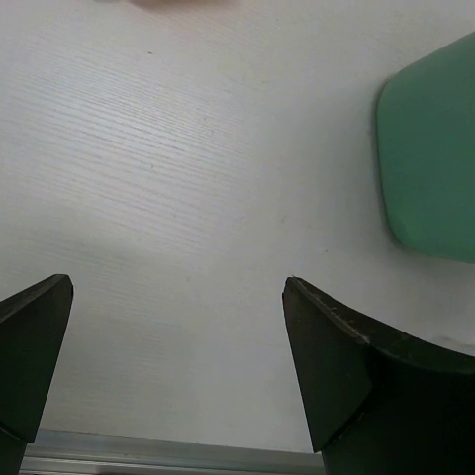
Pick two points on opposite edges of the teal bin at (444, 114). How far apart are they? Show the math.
True span ≈ 15.9 cm
Edges: (444, 47), (444, 256)
Apparent span = 256 - 47 = 209 px
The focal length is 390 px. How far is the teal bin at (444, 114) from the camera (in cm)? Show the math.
Depth = focal length * true span / apparent span = 390 * 15.9 / 209 = 29.7 cm
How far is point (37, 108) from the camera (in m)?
0.268
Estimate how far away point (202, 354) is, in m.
0.317
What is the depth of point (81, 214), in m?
0.281
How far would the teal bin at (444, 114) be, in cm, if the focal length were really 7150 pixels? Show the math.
Depth = focal length * true span / apparent span = 7150 * 15.9 / 209 = 543.9 cm
